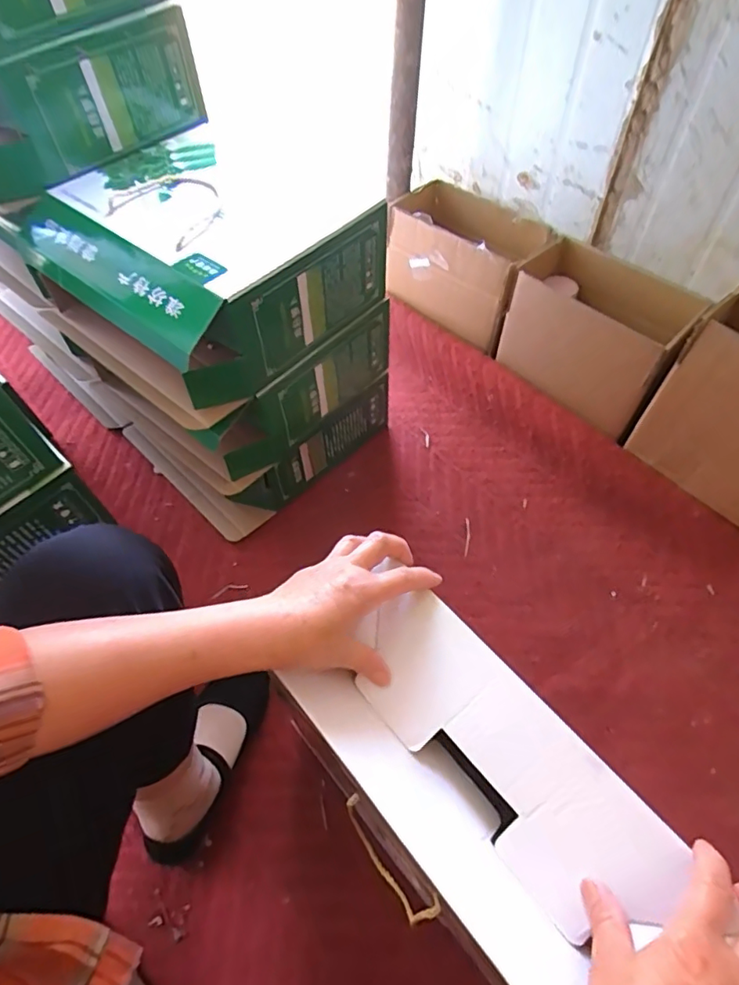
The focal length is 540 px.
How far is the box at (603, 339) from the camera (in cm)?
89.7
